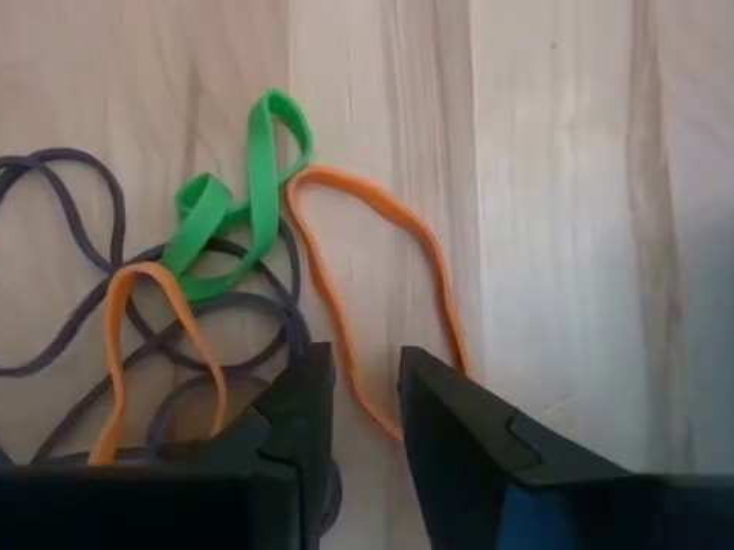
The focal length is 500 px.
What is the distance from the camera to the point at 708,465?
0.392ft

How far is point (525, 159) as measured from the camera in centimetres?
12.7

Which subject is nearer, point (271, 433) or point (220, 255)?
point (271, 433)

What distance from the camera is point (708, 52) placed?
134 mm

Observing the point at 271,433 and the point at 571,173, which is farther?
the point at 571,173

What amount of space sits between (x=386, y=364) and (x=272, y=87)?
7.5cm

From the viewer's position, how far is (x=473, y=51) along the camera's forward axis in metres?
0.130

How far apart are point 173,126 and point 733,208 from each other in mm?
140

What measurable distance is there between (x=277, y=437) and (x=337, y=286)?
59 millimetres

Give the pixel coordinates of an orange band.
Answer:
(421, 262)

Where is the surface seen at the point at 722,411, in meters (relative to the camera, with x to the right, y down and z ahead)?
(0.082, 0.032, 0.122)

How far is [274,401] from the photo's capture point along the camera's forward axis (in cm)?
7.5

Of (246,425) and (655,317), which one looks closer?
(246,425)

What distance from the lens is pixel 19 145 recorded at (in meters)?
0.119

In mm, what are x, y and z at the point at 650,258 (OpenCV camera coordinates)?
(68, -4, 126)

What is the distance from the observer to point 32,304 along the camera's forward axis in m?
0.113

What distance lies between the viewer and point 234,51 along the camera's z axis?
126 mm

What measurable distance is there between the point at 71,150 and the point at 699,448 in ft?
0.548
